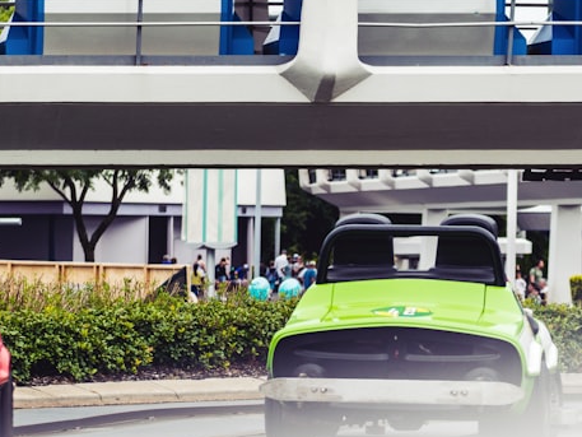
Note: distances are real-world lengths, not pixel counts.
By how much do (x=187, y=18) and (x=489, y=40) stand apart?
3.61m

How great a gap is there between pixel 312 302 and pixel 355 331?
113 cm

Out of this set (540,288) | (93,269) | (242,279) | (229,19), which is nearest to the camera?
(229,19)

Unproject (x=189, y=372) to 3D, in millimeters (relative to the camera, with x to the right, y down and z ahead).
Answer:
(-1351, 2044, 24064)

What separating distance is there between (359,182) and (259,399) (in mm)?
54867

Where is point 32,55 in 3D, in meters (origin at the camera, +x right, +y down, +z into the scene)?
(-3.06, -1.93, 21.55)

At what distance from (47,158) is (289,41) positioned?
342cm

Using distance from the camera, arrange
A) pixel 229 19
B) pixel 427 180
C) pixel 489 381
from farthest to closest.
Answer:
pixel 427 180, pixel 229 19, pixel 489 381

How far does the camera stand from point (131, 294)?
85.0ft

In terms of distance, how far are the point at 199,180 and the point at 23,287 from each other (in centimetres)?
743

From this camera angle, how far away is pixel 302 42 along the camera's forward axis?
69.4 ft

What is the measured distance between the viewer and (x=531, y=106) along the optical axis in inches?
849

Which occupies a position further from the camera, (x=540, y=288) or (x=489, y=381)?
(x=540, y=288)

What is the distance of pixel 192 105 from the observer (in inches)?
845

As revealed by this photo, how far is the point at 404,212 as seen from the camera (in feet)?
248

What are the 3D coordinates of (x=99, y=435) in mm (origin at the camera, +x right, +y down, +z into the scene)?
(-1773, 2010, 16851)

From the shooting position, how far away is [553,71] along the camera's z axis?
21.3m

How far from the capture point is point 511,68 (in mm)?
21249

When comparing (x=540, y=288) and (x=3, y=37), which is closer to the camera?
(x=3, y=37)

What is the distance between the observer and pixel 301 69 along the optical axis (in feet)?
69.4

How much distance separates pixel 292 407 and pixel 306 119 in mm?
8343

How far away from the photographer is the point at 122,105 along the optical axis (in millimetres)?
21529

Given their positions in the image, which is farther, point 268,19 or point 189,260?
point 189,260
